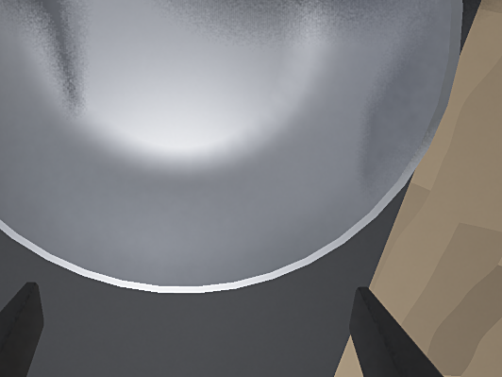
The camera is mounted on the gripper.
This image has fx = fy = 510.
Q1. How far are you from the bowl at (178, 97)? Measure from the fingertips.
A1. 2.9 in

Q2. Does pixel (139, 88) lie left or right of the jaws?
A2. left

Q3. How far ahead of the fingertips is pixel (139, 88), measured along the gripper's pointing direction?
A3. 2.3 in

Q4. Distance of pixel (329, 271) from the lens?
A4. 8.8 in

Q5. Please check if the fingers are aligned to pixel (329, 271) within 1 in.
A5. no

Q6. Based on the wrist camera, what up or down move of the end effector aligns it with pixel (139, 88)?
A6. 1.9 in up

